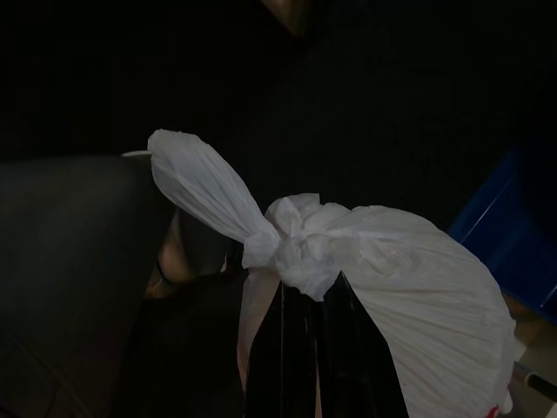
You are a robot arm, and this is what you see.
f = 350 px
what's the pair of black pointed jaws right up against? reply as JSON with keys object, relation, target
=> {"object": "black gripper jaws", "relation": "next to", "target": "knot of the white plastic bag"}
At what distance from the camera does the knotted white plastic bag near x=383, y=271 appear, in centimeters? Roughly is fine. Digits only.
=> 12
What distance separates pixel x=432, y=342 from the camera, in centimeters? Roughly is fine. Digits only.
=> 12
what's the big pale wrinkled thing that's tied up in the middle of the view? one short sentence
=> It's a white plastic bag tied in a knot.
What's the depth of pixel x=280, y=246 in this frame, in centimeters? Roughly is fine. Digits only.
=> 10
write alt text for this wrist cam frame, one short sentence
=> Black gripper jaws at the knot of a tied white plastic bag in a dimly lit scene.
